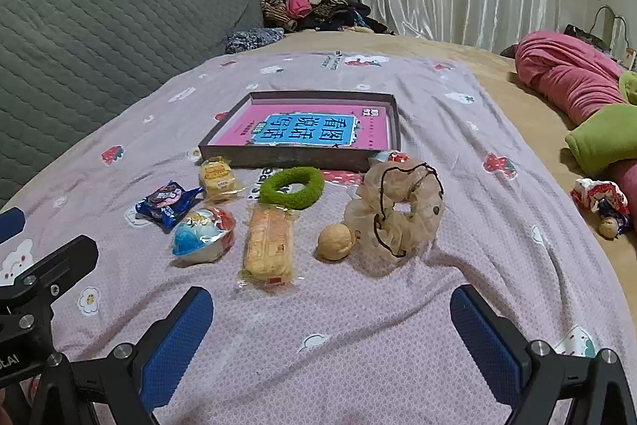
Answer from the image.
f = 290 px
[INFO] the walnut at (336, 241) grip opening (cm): 3.2
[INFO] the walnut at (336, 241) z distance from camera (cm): 25.3
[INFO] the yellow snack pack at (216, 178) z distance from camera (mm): 343
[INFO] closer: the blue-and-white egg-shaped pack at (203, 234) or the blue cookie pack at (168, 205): blue-and-white egg-shaped pack
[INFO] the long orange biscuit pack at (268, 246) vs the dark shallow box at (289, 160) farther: dark shallow box
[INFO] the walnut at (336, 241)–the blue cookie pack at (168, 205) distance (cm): 20.8
